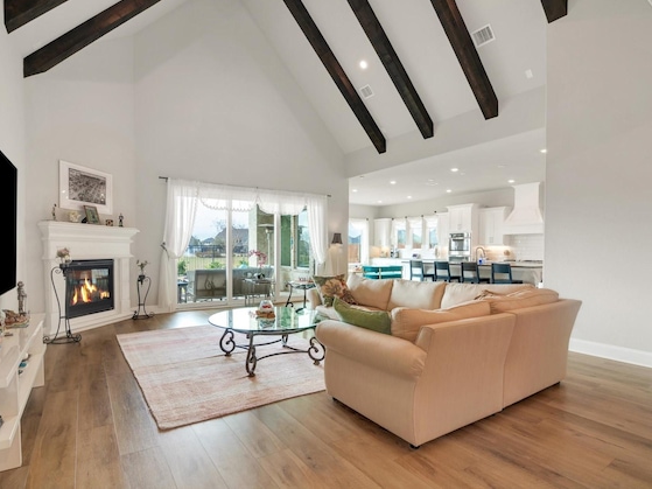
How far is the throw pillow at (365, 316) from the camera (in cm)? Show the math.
Endpoints: (332, 306), (391, 323)
Actual size ≈ 41.0 cm
Apparent size = sqrt((391 - 332)^2 + (323 - 306)^2) = 61 px
Focal length ≈ 370 px
Depth = focal length * actual size / apparent size = 370 * 41.0 / 61 = 248.7 cm
